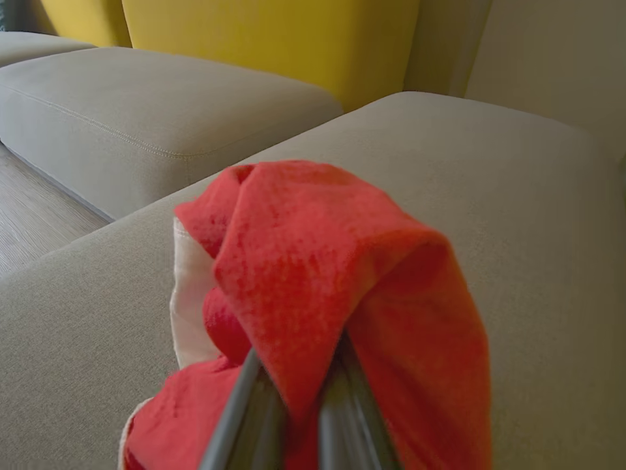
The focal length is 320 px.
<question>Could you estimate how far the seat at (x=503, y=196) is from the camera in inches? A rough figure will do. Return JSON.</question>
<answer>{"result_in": 15}</answer>
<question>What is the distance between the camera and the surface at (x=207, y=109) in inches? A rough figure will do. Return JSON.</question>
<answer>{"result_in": 23}</answer>
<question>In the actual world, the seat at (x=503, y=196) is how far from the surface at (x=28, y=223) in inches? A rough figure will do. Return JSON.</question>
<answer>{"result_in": 46}</answer>
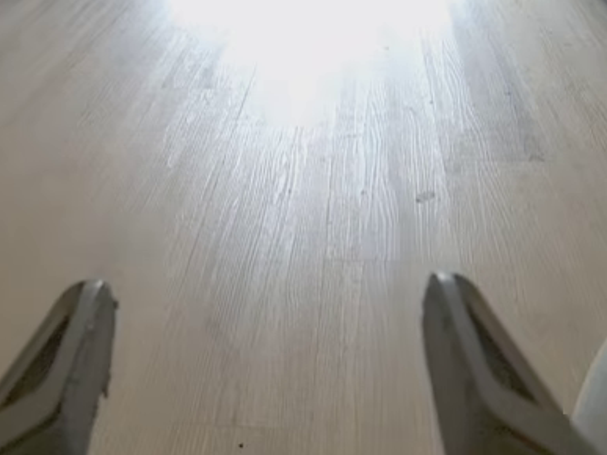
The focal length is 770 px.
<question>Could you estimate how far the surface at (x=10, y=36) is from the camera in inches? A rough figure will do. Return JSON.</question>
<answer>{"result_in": 74}</answer>
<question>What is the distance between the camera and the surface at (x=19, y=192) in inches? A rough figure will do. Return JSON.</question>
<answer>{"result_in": 48}</answer>
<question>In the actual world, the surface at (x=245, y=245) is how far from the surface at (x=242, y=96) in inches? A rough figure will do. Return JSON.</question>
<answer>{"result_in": 21}</answer>
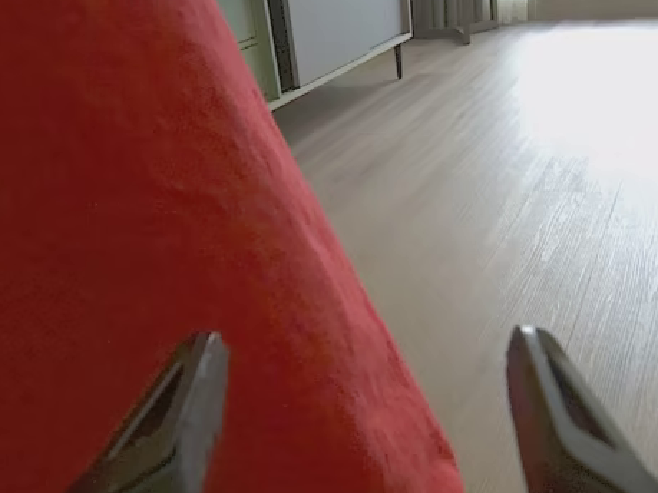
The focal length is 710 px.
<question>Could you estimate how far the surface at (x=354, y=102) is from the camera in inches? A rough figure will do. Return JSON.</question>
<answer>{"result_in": 98}</answer>
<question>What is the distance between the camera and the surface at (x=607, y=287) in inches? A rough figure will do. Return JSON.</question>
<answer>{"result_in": 46}</answer>
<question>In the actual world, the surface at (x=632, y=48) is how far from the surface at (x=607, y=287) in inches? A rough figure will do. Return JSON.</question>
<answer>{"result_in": 75}</answer>
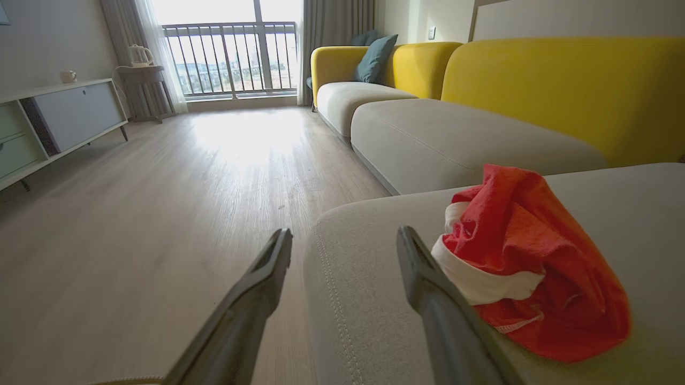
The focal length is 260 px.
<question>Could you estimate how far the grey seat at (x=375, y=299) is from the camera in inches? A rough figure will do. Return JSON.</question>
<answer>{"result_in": 12}</answer>
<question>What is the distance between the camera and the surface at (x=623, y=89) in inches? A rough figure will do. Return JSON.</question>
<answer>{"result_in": 28}</answer>
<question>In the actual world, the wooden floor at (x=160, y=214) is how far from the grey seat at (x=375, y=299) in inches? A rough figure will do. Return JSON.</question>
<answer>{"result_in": 48}</answer>
